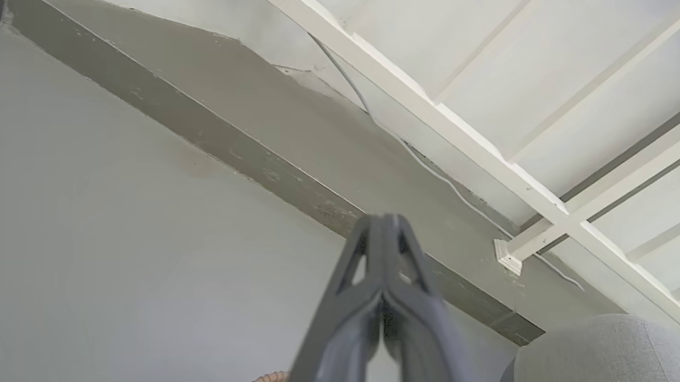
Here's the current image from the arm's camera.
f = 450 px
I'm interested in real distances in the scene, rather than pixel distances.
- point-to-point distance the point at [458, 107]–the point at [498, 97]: 9.2 centimeters.
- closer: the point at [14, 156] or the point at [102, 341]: The point at [102, 341].
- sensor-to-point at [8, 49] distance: 63.9 centimeters.
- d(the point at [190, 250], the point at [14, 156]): 23.7 centimeters.
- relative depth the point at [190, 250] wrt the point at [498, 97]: -39.2 centimeters.
